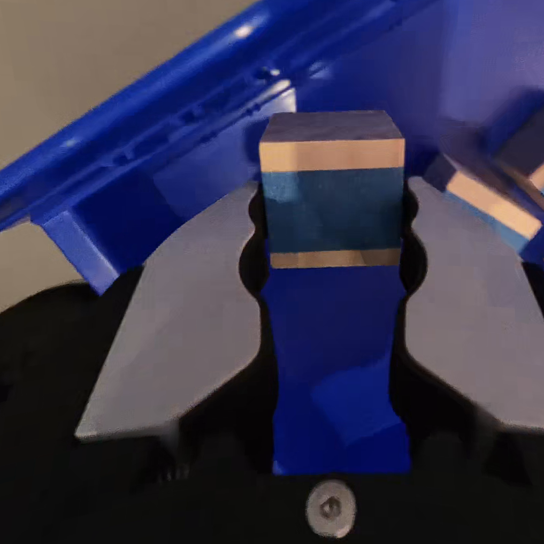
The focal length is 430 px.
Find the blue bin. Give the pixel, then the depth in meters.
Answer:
(213, 73), 0.095 meters

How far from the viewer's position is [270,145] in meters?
0.109

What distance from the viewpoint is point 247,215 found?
112 mm

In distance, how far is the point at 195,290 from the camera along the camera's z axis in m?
0.092

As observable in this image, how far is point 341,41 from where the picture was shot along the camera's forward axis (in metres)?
0.135

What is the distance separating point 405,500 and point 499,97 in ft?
0.558

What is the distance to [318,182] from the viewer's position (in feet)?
0.368

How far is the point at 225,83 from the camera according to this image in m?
0.108

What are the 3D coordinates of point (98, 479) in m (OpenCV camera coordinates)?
(-0.022, 0.026, 0.066)

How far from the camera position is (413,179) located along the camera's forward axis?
0.389 ft

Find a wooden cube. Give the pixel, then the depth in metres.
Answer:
(330,212), 0.117 metres

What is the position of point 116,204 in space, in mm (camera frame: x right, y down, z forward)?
(-60, -30, 184)

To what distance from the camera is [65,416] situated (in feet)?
0.242
